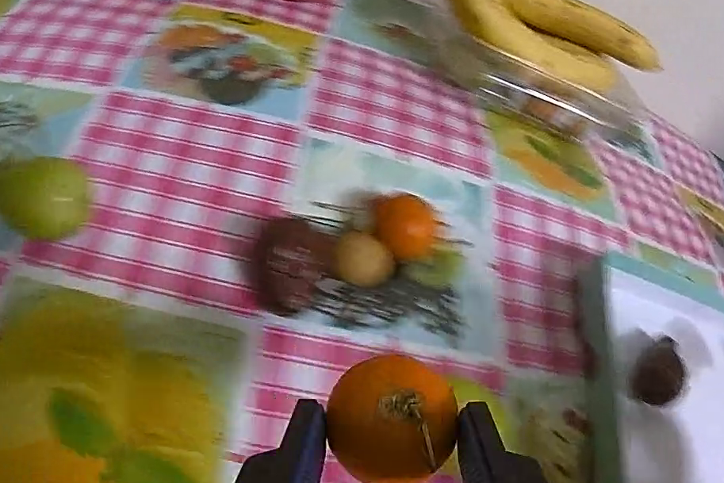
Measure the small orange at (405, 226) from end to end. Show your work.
Physical size: about 3.2 cm
Opposite edges: (405, 193), (405, 261)
Size in pixels = 261 - 193 = 68 px
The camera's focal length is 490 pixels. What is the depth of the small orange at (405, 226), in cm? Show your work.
Distance = focal length * physical size / size in pixels = 490 * 3.2 / 68 = 23.1 cm
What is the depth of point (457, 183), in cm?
28.5
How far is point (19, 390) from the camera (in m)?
0.15
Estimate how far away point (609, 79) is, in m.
0.34
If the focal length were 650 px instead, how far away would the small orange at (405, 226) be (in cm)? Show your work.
Distance = focal length * physical size / size in pixels = 650 * 3.2 / 68 = 30.6 cm
